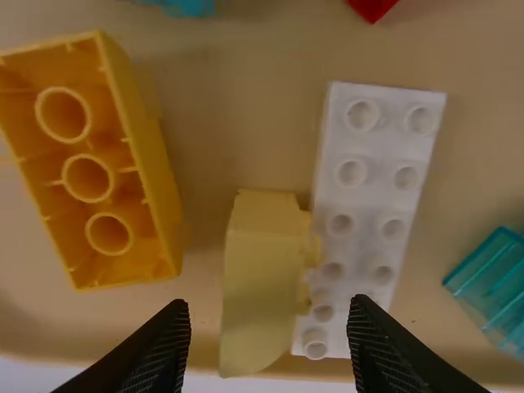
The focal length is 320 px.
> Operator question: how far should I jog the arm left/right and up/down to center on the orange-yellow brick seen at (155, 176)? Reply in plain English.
The lateral and vertical move bringing the gripper in line with the orange-yellow brick seen at (155, 176) is 3.2 centimetres left and 3.9 centimetres up.
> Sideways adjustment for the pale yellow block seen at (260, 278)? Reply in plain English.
The off-center distance of the pale yellow block seen at (260, 278) from the gripper centerline is 0.3 centimetres left.
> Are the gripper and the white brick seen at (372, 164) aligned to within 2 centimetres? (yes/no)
no
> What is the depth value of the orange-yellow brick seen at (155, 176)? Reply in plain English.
Looking through the camera, the orange-yellow brick seen at (155, 176) is about 9.0 centimetres away.
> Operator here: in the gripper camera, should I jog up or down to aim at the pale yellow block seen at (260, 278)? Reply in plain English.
To aim directly at the pale yellow block seen at (260, 278), the end effector must shift, in its own camera frame, up.
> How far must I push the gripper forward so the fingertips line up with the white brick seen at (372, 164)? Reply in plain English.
Ignoring sideways offset, the white brick seen at (372, 164) is ahead of the fingertips along the gripper's axis by 2.5 centimetres.
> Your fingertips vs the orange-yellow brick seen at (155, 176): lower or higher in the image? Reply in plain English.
The fingertips are lower in the image.
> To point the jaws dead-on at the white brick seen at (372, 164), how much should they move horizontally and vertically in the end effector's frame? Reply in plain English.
The sideways and vertical offset from the gripper's axis to the white brick seen at (372, 164) is 3.2 centimetres right and 3.8 centimetres up.
